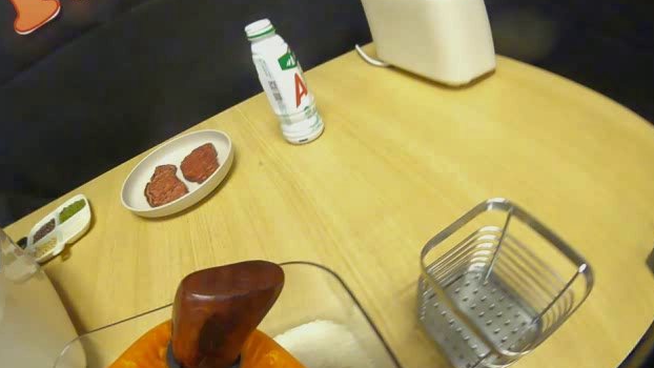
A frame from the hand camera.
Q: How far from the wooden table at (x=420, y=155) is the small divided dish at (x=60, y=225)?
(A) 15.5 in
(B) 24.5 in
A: (B)
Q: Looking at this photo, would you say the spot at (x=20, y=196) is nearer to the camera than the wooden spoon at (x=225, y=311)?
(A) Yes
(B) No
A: (B)
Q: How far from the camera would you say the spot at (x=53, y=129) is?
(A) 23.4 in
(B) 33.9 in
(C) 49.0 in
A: (A)
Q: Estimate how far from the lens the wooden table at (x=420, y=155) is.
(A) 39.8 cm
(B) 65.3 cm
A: (A)
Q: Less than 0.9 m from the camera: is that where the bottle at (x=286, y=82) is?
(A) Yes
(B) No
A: (A)
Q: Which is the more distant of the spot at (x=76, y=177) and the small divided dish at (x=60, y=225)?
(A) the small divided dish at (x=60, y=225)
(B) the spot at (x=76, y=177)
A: (B)
